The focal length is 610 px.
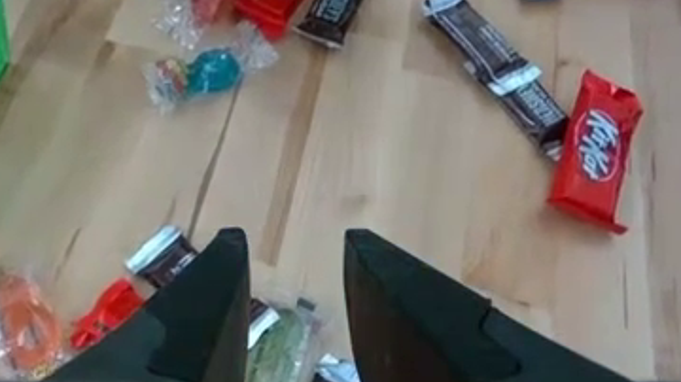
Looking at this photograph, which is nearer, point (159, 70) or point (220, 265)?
point (220, 265)

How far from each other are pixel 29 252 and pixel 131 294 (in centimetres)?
5.7

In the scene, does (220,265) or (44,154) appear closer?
(220,265)

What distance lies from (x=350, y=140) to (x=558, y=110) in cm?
11.6

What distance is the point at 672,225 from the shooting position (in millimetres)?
344

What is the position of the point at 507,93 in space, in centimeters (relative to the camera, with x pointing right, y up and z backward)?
(9.2, 5.6, -36.0)

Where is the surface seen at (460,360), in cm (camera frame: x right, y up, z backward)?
(1.2, -1.7, -6.7)

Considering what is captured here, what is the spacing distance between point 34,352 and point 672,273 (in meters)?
0.306

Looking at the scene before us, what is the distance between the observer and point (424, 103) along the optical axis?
356 mm

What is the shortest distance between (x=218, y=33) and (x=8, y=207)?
6.11 inches

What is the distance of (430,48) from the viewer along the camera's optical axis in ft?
1.230

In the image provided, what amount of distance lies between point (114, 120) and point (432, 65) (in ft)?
0.611

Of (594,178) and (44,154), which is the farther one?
(594,178)

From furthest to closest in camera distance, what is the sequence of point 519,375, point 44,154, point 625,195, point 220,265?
point 625,195 > point 44,154 > point 220,265 > point 519,375

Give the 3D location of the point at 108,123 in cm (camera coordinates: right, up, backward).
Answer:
(-12.6, 3.6, -31.8)

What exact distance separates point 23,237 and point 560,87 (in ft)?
1.010

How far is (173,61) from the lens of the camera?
13.48 inches

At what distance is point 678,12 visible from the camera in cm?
41.9

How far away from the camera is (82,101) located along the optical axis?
322 millimetres

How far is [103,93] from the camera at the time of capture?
326 millimetres

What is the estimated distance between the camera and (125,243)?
0.955ft

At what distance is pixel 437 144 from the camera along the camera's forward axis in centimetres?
34.5

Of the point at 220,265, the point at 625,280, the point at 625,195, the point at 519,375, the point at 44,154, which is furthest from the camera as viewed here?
the point at 625,195
